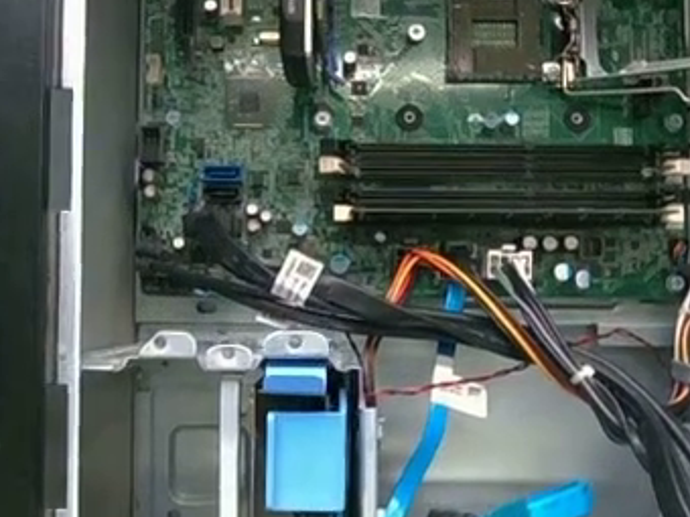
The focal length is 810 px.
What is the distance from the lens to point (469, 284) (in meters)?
0.311

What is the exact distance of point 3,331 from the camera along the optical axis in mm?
197

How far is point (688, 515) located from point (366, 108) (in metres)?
0.208

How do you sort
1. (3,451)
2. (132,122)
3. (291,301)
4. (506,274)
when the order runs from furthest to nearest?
(132,122) → (506,274) → (291,301) → (3,451)

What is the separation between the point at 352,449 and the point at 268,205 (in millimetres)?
155

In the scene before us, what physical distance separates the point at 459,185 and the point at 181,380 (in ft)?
0.500

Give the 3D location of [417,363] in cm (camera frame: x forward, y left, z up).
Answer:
(32.0, -2.8, -4.2)

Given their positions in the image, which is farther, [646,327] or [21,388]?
[646,327]

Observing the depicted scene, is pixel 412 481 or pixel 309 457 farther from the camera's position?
pixel 412 481

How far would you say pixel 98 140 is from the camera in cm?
29.7

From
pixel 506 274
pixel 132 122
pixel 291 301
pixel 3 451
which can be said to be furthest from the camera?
pixel 132 122

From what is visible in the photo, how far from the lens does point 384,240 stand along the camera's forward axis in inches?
13.96

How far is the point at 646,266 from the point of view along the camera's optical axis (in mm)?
359

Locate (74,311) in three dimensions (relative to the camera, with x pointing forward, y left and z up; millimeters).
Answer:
(204, 69, -14)

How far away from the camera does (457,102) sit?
1.186 ft

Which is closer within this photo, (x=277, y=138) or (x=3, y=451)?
(x=3, y=451)

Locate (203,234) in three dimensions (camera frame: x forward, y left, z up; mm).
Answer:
(309, 54, 9)

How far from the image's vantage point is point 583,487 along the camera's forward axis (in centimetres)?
20.5

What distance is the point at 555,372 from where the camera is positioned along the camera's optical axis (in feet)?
0.993

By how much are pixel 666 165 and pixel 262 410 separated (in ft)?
0.724

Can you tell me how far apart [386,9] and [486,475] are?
0.217 meters

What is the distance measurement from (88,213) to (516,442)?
21.6 cm

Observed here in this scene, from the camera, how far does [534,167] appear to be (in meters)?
0.353
